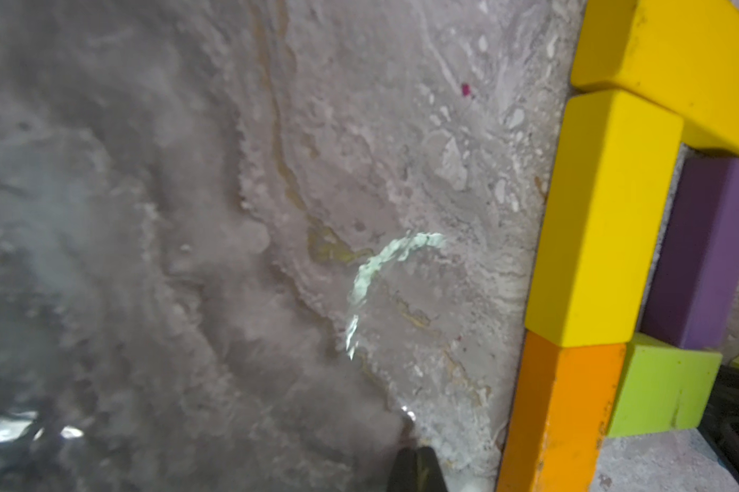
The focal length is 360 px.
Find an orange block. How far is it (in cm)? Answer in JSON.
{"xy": [567, 382], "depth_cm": 9.8}
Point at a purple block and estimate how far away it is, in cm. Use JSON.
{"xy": [720, 192], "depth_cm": 11.5}
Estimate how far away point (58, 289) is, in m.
0.06
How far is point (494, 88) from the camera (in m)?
0.09
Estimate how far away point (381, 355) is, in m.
0.09
